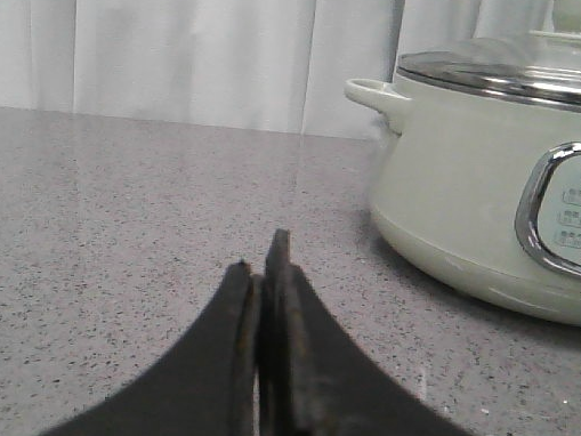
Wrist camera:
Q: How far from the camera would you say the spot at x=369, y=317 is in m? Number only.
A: 0.335
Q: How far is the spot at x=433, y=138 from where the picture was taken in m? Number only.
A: 0.343
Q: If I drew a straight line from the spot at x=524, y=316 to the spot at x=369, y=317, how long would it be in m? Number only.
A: 0.100
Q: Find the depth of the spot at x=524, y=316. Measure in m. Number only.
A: 0.356
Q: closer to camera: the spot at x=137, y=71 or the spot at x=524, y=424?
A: spot at x=524, y=424
